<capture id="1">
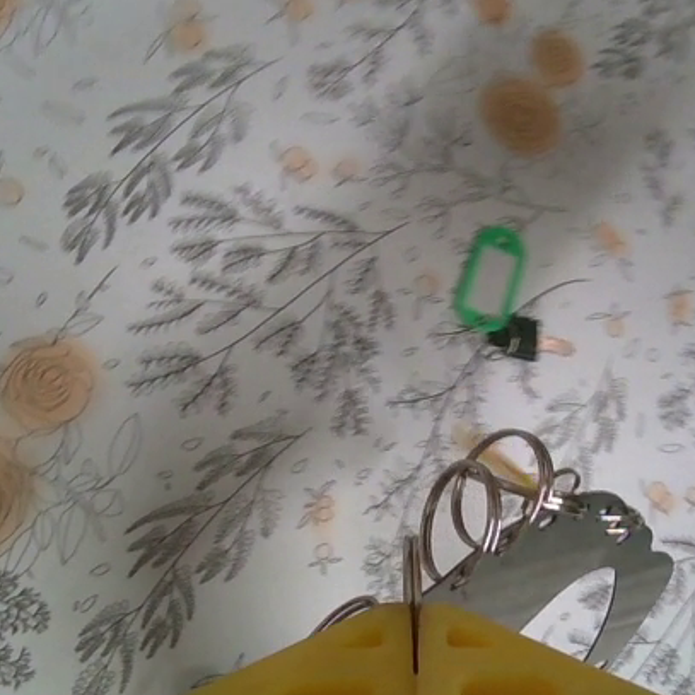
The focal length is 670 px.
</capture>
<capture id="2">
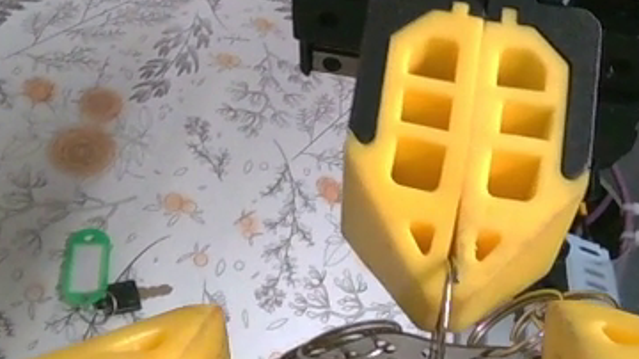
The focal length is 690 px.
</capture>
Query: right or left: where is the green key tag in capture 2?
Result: left
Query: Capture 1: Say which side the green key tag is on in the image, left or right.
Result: right
